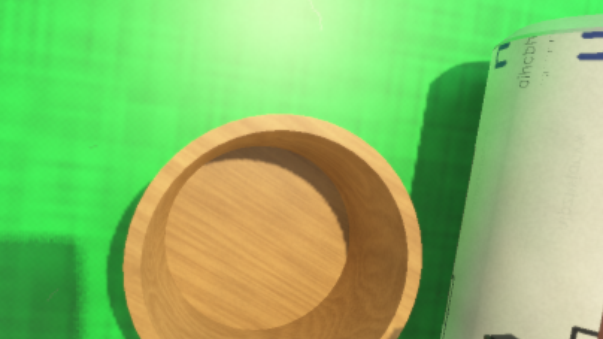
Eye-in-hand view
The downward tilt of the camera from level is 76°.
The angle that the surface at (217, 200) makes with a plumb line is 90°.
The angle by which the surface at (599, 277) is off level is 39°.
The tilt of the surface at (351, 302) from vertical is 9°.
